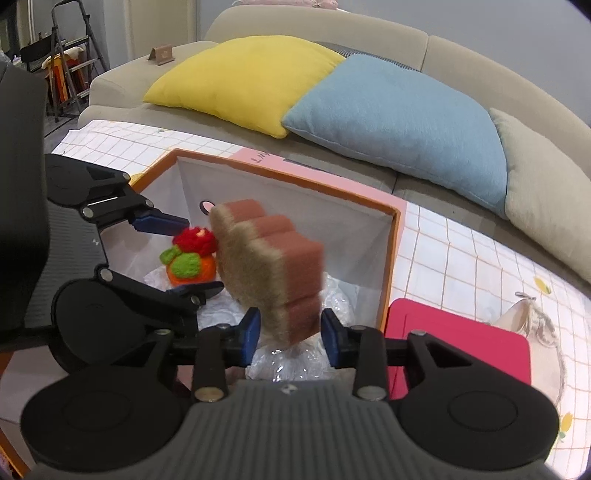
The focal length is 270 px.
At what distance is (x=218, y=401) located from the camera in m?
0.051

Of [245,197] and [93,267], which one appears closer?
[93,267]

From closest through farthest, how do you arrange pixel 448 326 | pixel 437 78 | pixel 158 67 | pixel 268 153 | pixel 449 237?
1. pixel 448 326
2. pixel 449 237
3. pixel 268 153
4. pixel 158 67
5. pixel 437 78

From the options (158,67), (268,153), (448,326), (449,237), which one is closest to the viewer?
(448,326)

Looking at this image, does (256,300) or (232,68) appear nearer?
(256,300)

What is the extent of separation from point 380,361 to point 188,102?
0.613 meters

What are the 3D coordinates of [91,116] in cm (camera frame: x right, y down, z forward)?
(-64.9, -42.8, 64.8)

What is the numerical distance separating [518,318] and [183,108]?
73.3 centimetres

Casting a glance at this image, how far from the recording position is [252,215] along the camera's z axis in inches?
6.41

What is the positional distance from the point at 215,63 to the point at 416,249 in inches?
22.78

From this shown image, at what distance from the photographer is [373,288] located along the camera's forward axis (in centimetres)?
20.2

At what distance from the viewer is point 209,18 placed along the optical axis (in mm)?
1124

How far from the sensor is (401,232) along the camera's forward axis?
0.354m

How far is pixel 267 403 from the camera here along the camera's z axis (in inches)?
2.01

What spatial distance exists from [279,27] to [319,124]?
882 millimetres

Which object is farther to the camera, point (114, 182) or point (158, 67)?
point (158, 67)

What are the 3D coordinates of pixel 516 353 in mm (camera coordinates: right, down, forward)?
(150, 70, 128)

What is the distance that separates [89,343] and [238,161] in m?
0.189

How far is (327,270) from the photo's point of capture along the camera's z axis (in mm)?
292

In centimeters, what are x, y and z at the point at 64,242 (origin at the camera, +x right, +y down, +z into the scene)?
(-10.7, -0.3, 9.8)

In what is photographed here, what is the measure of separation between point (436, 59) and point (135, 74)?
107.2 centimetres

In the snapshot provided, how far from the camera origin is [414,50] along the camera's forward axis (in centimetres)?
77.3

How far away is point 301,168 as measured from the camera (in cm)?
43.4
